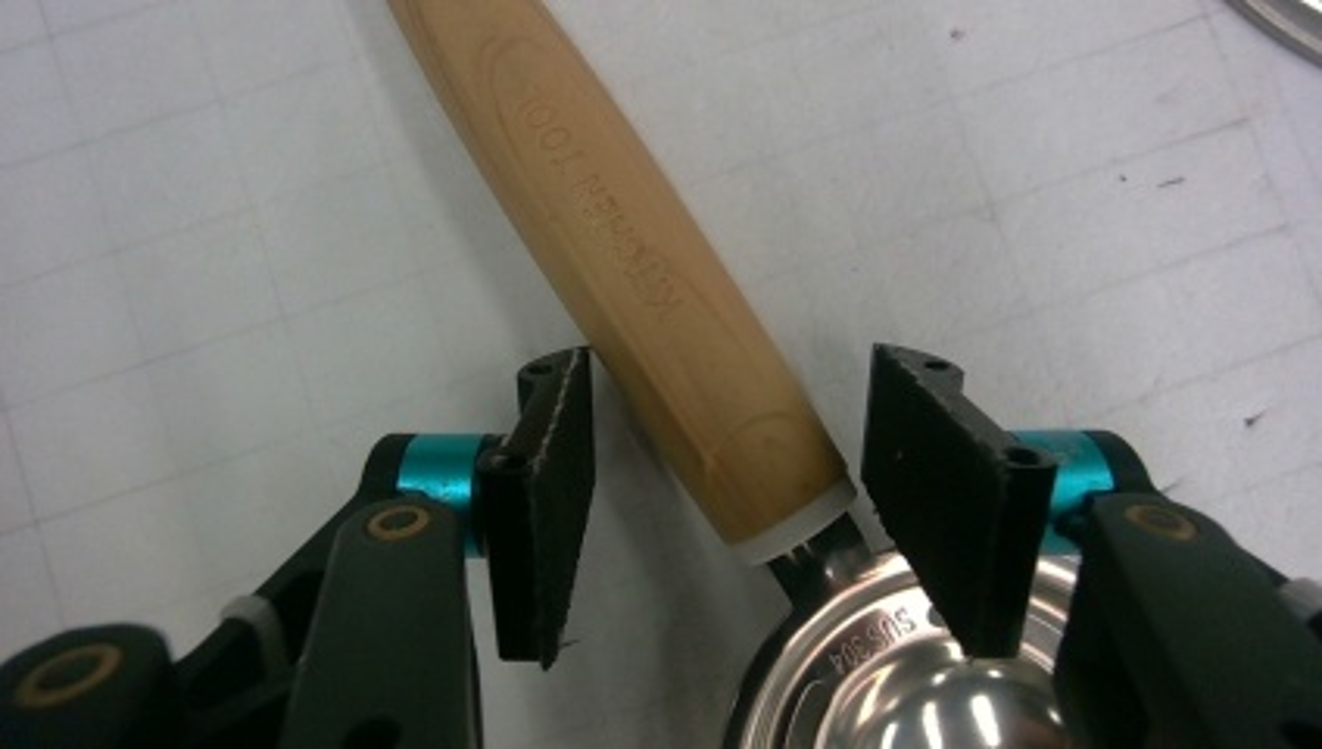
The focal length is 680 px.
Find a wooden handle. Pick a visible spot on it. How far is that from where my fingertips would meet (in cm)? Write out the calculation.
Where the fingertips would meet: pixel (713, 413), depth ≈ 11.2 cm
Wooden handle: pixel (612, 235), depth ≈ 9.5 cm
Ahead = object depth − fingertip depth = 9.5 − 11.2 = -1.7 cm
Right of the fingertips ≈ -1.5 cm
Down from the fingertips ≈ -2.6 cm
Straight-line distance = √(ahead² + right² + down²) = √((-1.7)² + (-1.5)² + (-2.6)²) = 3.4 cm
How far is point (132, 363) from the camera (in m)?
0.11
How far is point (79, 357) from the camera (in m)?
0.11
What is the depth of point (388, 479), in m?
0.07
